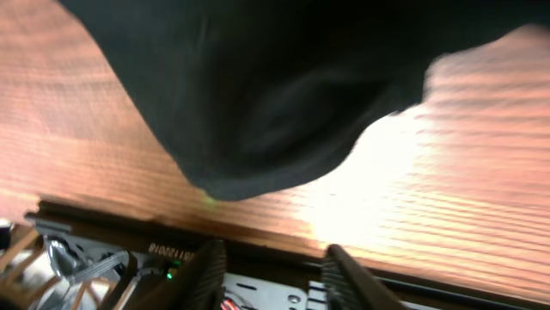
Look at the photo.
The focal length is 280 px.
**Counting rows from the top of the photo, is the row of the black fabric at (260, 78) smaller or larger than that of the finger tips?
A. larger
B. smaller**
B

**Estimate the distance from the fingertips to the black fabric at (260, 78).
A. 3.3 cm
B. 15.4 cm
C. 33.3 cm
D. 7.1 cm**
D

